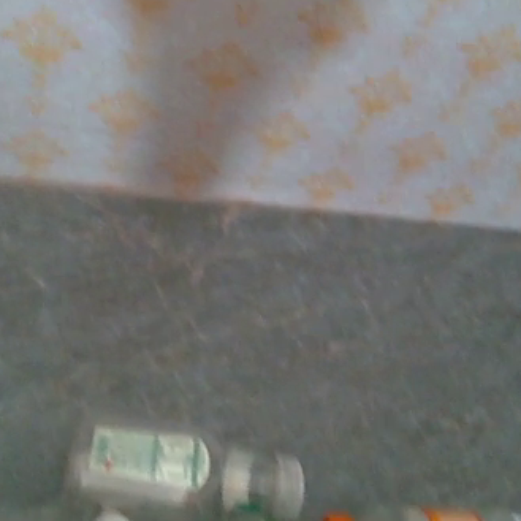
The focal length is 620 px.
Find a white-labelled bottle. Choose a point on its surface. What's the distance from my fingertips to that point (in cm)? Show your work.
Where the fingertips would meet: pixel (221, 420), depth ≈ 9.4 cm
White-labelled bottle: pixel (170, 472), depth ≈ 39.9 cm
Forward = object depth - fingertip depth = 39.9 - 9.4 = 30.5 cm
Right of the fingertips ≈ -2.9 cm
Down from the fingertips ≈ 14.7 cm
Straight-line distance = sqrt(forward^2 + right^2 + down^2) = sqrt(30.5^2 + (-2.9)^2 + 14.7^2) = 34.0 cm
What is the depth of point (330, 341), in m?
0.560
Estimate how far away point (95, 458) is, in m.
0.392
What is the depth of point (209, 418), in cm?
48.7
